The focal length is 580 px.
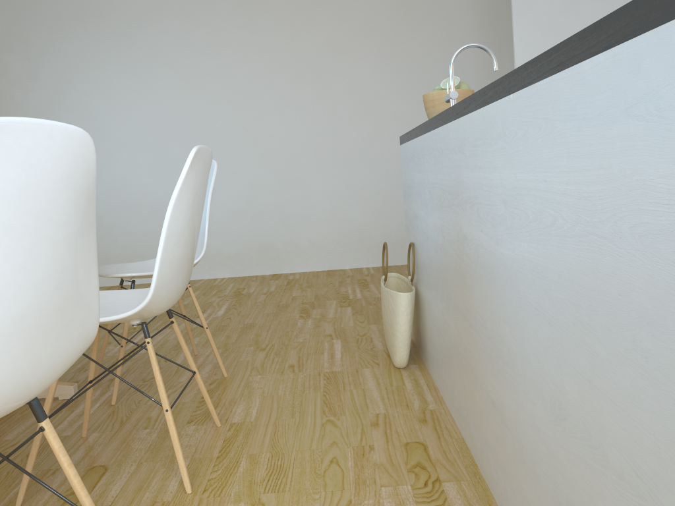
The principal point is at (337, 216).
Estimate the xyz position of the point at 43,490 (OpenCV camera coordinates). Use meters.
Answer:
(-0.79, 0.74, 1.57)

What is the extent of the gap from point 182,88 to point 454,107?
379cm

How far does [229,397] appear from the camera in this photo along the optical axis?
7.09 feet

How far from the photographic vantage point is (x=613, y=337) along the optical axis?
721 millimetres

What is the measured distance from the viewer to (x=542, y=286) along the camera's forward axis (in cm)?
96

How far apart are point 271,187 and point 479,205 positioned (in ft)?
12.2

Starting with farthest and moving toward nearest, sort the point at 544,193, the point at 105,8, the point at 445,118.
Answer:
the point at 105,8 > the point at 445,118 > the point at 544,193

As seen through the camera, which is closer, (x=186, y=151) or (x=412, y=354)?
(x=412, y=354)

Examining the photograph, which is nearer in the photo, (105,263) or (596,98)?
(596,98)

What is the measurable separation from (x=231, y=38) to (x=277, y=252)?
5.99 feet

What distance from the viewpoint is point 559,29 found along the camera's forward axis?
353 cm

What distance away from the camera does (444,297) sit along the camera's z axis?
72.6 inches

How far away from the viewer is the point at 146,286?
15.8 ft

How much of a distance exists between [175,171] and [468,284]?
3.84m

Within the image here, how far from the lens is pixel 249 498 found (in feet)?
4.79

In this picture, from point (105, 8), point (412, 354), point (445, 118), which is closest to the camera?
point (445, 118)

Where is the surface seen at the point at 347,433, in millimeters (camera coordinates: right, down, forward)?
(31, 666, 1790)

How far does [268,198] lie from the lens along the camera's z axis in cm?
493

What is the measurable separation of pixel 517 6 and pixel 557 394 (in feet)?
10.2

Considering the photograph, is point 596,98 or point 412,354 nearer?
point 596,98

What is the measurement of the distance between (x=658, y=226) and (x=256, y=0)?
4693 mm

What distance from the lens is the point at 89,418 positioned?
6.76 ft

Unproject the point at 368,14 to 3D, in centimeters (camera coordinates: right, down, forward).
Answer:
(25, -167, 484)
